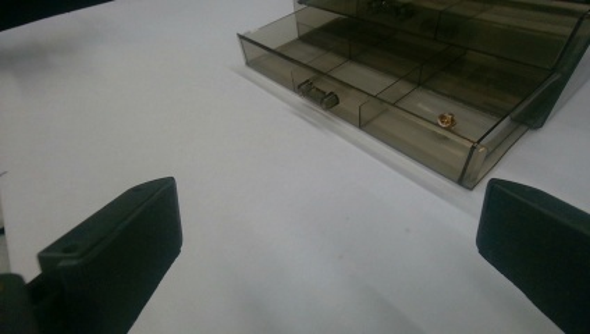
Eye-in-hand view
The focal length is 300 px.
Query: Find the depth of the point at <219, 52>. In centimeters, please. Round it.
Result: I'd say 33 centimeters.
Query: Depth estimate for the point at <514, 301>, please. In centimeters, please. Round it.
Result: That's 12 centimeters.
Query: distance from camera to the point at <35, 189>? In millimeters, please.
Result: It's roughly 202 millimeters from the lens.
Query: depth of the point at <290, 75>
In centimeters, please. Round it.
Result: The point at <290, 75> sits about 24 centimeters away.
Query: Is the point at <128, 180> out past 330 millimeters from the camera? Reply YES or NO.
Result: NO
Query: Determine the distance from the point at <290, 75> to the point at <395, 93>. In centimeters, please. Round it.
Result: Best guess: 8 centimeters.
